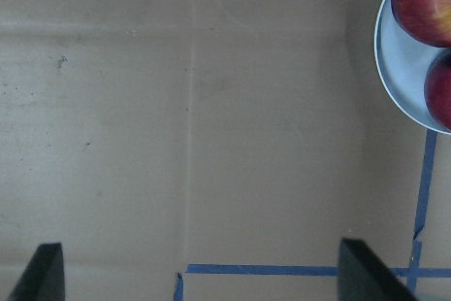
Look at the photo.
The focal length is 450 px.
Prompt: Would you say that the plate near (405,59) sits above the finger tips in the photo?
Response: yes

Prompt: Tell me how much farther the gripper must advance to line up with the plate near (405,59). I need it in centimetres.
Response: 25.6 centimetres

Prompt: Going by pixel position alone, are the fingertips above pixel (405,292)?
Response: yes

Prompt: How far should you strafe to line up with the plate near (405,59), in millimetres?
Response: 208 millimetres to the right

